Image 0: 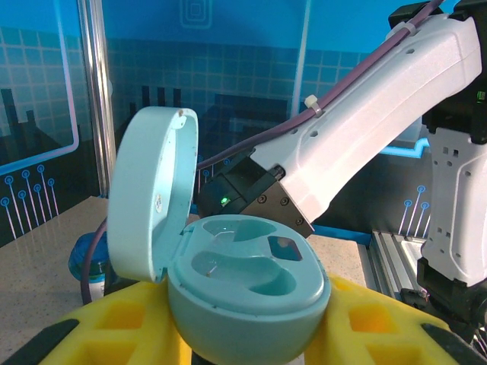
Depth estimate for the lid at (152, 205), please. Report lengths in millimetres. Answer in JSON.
{"estimate_mm": 65}
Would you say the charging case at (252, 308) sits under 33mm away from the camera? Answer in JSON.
{"estimate": false}
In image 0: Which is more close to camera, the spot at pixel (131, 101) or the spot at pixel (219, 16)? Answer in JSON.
{"estimate": "spot at pixel (219, 16)"}
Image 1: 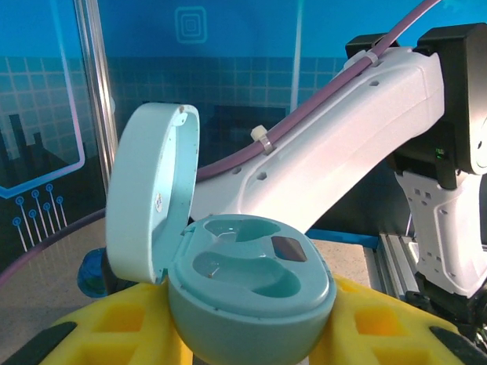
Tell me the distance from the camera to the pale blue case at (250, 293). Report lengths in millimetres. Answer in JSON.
{"estimate_mm": 66}
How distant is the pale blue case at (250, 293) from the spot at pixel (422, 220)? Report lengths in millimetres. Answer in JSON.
{"estimate_mm": 314}
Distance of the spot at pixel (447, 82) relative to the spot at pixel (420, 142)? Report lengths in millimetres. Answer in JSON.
{"estimate_mm": 63}
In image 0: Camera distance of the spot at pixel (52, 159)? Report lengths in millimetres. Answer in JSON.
{"estimate_mm": 670}
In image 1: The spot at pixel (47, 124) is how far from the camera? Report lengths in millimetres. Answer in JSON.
{"estimate_mm": 670}
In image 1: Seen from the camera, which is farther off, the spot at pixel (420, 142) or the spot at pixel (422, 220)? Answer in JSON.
{"estimate": "spot at pixel (422, 220)"}
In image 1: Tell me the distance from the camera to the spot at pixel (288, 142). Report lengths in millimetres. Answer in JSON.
{"estimate_mm": 177}
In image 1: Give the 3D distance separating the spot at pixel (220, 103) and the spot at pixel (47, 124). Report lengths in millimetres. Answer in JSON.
{"estimate_mm": 389}
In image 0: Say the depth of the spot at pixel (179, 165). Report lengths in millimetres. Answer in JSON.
{"estimate_mm": 99}
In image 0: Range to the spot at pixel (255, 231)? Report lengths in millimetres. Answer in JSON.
{"estimate_mm": 98}
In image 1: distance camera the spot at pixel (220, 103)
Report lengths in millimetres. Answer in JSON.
{"estimate_mm": 732}
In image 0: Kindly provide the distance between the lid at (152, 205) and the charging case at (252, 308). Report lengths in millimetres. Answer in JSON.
{"estimate_mm": 30}
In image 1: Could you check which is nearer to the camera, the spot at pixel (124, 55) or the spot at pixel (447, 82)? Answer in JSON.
{"estimate": "spot at pixel (447, 82)"}
